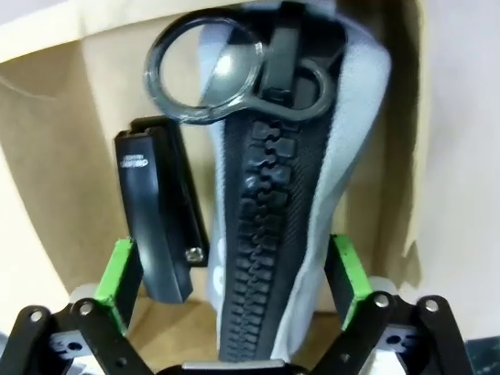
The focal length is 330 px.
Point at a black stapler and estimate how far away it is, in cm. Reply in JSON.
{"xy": [156, 209], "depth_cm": 18.5}
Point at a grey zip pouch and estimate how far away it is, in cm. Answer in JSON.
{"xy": [270, 209], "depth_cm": 10.5}
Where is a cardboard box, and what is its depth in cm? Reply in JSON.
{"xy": [31, 165], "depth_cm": 16.4}
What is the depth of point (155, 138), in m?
0.18
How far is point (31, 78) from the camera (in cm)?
16.0
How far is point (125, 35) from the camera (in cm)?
18.6
